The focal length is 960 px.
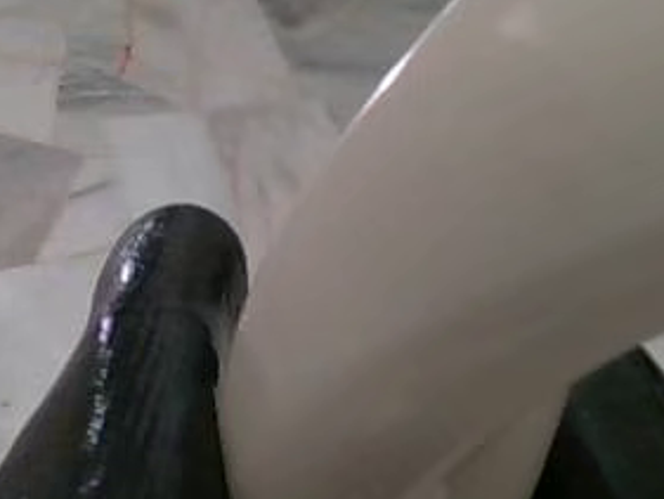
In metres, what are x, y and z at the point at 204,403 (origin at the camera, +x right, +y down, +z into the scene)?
(-0.009, 0.011, 0.067)

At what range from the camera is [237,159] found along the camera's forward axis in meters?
1.17

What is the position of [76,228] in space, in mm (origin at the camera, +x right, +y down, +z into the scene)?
(-287, -24, 1046)

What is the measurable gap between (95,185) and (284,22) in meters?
0.44

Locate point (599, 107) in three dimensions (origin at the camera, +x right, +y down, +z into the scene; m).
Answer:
(0.019, -0.010, 0.073)

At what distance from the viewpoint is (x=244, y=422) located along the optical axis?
6.4 centimetres

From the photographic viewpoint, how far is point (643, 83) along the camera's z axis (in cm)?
7.1

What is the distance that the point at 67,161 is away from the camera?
1120mm

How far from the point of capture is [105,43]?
1296 millimetres

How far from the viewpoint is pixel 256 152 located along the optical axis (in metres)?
1.18

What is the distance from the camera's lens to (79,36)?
129.6 centimetres

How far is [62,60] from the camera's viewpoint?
1.26 meters

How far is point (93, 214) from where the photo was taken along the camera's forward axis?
1067 millimetres
